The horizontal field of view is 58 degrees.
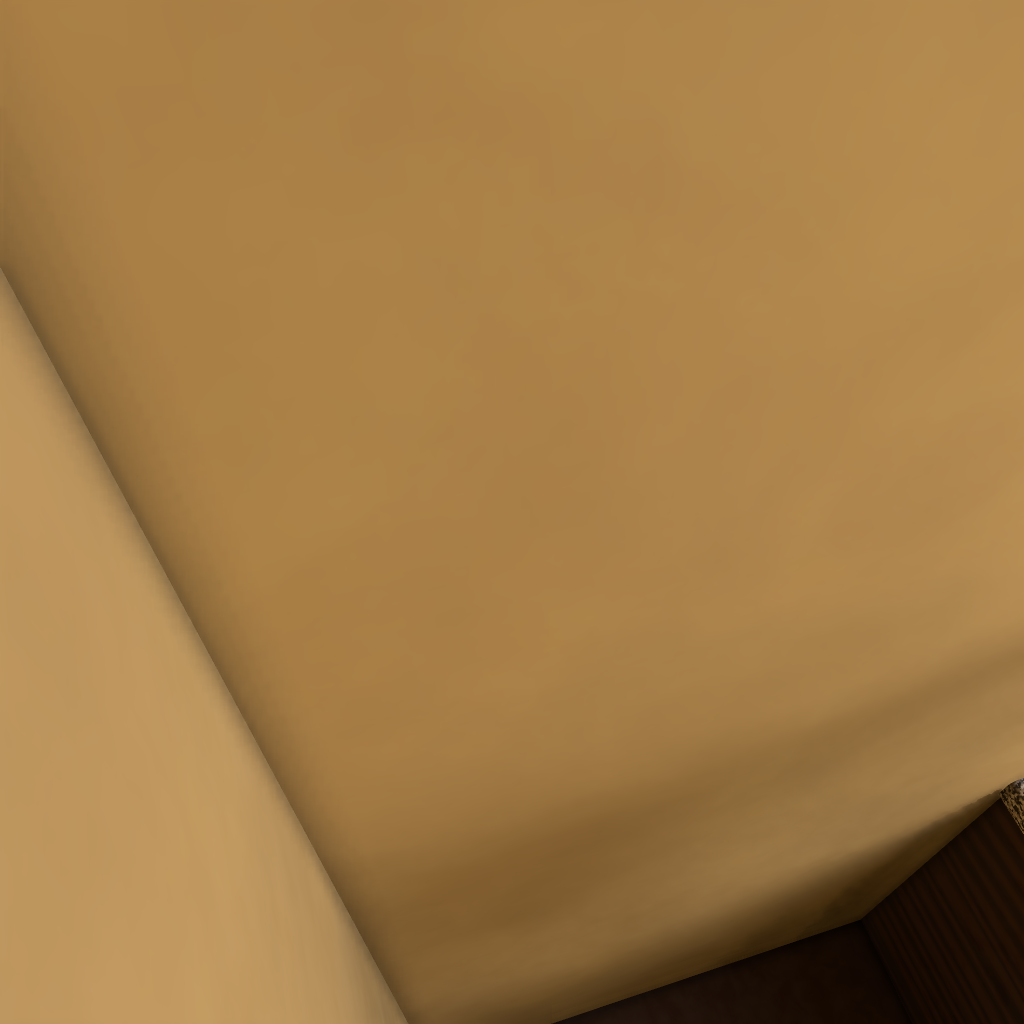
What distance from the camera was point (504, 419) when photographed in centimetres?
48.4

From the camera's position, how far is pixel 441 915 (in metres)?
1.172

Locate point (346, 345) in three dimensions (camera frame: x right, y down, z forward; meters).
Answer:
(-0.075, -0.075, 0.416)

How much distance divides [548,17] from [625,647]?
1.641 feet

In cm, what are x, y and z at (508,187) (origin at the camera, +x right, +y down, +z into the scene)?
(-0.1, -13.2, 37.7)

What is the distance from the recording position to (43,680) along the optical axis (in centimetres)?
28.7

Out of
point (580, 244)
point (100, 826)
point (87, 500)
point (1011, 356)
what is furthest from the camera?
point (1011, 356)

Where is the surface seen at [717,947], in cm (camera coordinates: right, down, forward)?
(43.8, 92.9, 196.9)

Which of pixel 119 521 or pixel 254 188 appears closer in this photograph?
pixel 254 188

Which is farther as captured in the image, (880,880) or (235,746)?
(880,880)

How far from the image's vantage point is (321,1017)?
67.8 centimetres

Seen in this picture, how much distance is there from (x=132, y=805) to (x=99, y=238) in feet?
0.696

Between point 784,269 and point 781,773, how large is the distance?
81.6 centimetres

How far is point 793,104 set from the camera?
0.385 m

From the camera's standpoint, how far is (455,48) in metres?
0.327

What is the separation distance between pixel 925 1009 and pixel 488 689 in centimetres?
188.4

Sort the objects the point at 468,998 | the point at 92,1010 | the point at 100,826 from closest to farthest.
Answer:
the point at 92,1010, the point at 100,826, the point at 468,998

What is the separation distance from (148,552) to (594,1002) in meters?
1.957

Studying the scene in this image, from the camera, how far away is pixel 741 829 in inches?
50.01

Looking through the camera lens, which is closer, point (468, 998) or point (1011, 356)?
point (1011, 356)

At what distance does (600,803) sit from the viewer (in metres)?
1.011

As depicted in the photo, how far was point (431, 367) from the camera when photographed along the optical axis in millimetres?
441

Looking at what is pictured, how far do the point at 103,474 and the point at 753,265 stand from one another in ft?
1.055
